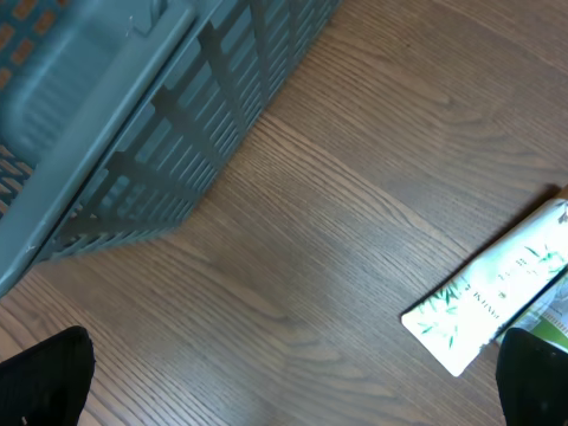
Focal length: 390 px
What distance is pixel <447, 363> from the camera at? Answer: 36.0 cm.
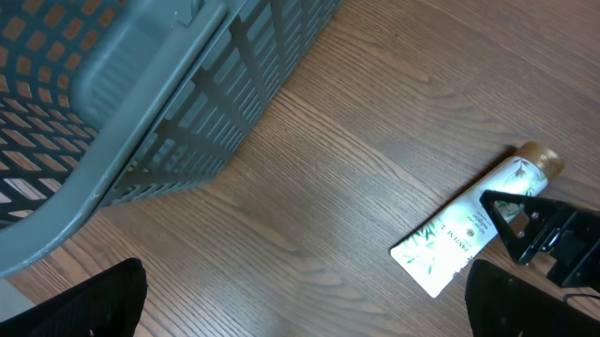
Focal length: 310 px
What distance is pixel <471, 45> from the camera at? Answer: 40.4 cm.
